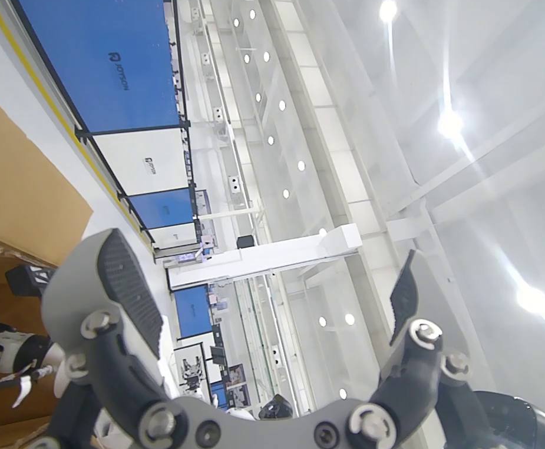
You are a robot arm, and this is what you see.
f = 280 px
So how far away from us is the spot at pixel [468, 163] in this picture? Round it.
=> About 3.94 metres.
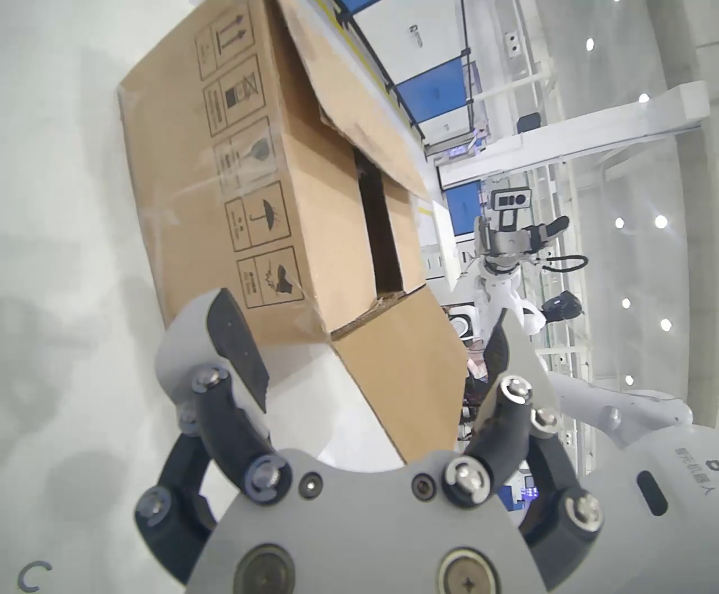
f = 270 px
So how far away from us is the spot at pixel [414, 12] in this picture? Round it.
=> About 2.30 metres.
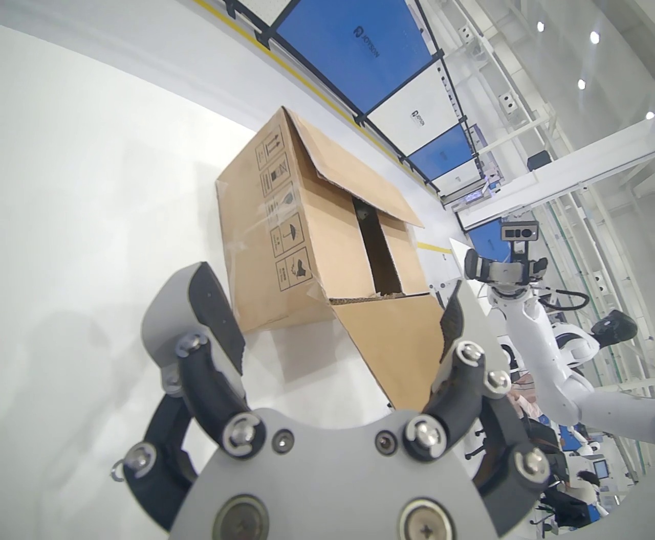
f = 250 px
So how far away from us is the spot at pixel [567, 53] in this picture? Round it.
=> About 3.81 metres.
